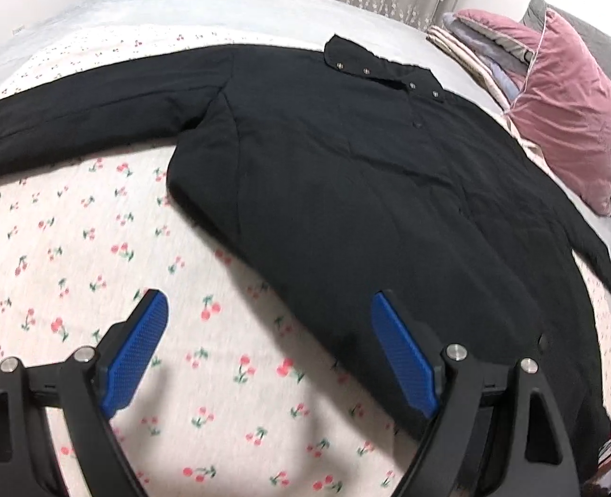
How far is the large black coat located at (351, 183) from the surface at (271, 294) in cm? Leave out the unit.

10.3

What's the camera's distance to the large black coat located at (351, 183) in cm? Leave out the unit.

21.7

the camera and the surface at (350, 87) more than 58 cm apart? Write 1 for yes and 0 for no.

0

